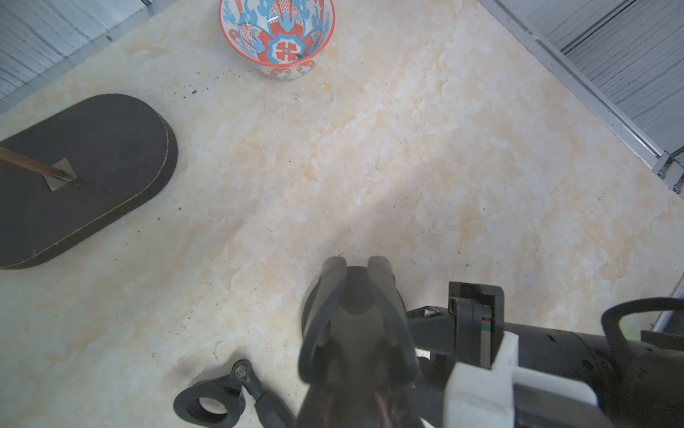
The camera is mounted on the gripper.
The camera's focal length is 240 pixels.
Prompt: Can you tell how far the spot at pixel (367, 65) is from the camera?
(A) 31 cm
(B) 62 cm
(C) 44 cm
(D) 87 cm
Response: A

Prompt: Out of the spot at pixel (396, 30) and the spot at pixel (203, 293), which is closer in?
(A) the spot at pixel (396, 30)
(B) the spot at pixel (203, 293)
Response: B

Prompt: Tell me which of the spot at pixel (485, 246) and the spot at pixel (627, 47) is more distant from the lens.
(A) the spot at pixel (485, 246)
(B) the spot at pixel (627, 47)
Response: B

